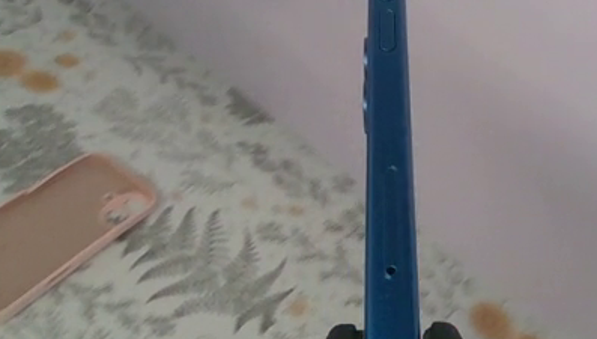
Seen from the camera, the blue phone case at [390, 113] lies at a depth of 4.2 inches.
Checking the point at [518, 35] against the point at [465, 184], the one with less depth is the point at [518, 35].
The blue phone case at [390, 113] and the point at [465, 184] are 17.5 inches apart.
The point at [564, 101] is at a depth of 17.2 inches.
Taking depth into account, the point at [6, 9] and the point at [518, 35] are 20.1 inches apart.
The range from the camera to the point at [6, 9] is 26.8 inches.
